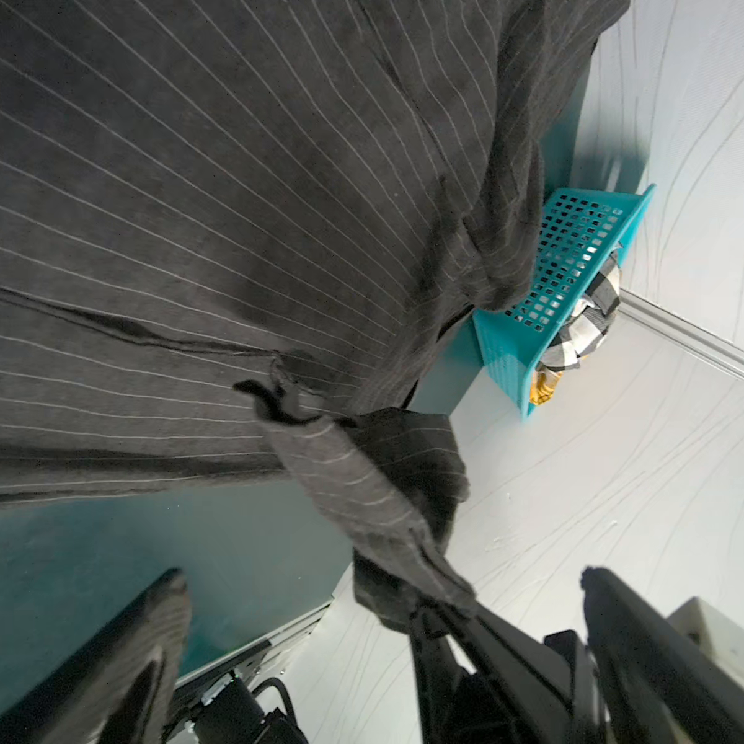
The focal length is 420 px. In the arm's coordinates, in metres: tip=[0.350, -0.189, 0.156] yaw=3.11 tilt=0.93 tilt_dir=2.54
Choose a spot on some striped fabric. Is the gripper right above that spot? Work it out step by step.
Striped fabric: at (124, 205)
Going straight down, the gripper lands at: (93, 301)
Offset right in the image ~ 0.024 m
Offset up in the image ~ 0.025 m
Image right, in the arm's axes = (cos(yaw), sin(yaw)) = (cos(3.11), sin(3.11)) = (-1.000, 0.032)
Image up, in the arm's axes = (-sin(yaw), cos(yaw)) = (-0.032, -1.000)
Move = offset right * image right + offset up * image up = 0.024 * (-1.000, 0.032) + 0.025 * (-0.032, -1.000) = (-0.025, -0.024) m
Target = tip + move = (0.350, -0.189) + (-0.025, -0.024) = (0.325, -0.213) m
Length of the move = sqrt((-0.025)**2 + (-0.024)**2) = 0.035 m
Lined up (within 0.02 m)? 0.035 >= 0.02, so no
